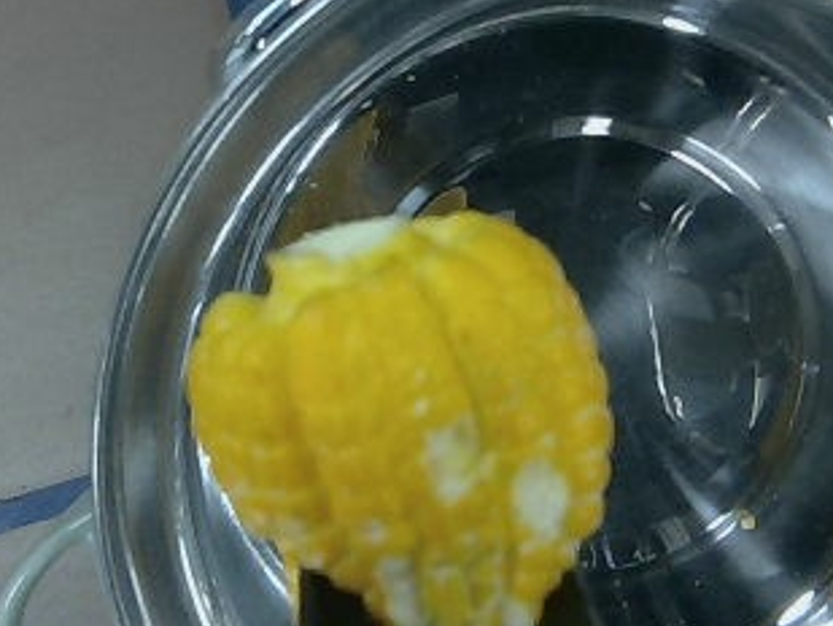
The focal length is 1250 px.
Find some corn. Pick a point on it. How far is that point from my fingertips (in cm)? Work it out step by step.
Where the fingertips would meet: pixel (433, 615), depth ~ 16.0 cm
Corn: pixel (397, 411), depth ~ 12.9 cm
Ahead = object depth - fingertip depth = 12.9 - 16.0 = -3.1 cm
Right of the fingertips ~ -0.6 cm
Down from the fingertips ~ -3.2 cm
Total distance = sqrt(ahead**2 + right**2 + down**2) = sqrt((-3.1)**2 + (-0.6)**2 + (-3.2)**2) = 4.5 cm
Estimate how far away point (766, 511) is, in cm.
35.6
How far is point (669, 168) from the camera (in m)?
0.352
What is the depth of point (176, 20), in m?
0.385
